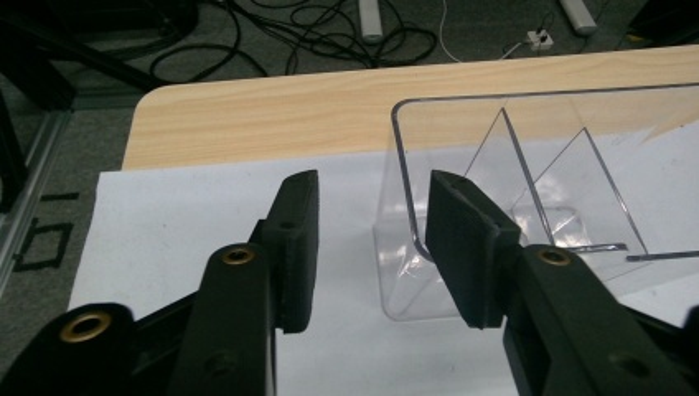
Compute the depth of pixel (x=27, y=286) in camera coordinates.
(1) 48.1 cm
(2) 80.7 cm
(2)
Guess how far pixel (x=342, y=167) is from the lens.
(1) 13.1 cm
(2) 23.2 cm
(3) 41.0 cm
(2)
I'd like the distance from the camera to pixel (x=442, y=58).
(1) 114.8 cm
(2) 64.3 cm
(1)
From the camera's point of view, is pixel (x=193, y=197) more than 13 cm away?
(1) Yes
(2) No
(1)
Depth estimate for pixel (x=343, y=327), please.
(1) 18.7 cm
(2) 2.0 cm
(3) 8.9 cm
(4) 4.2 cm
(1)
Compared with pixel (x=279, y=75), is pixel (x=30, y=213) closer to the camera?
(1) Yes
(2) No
(1)
